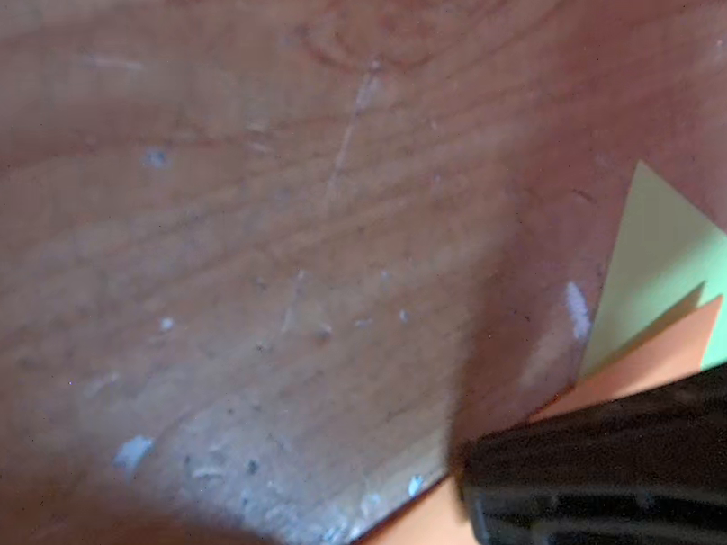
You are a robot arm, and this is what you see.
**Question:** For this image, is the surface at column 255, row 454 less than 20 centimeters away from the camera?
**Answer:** Yes

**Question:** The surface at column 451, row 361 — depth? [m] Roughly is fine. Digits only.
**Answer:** 0.11

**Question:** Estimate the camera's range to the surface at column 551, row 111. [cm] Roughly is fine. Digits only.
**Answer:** 12

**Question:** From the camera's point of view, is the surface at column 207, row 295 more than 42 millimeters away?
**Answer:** Yes

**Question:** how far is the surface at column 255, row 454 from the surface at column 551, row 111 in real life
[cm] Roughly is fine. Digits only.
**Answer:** 8

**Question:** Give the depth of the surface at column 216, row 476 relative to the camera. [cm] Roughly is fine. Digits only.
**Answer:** 8

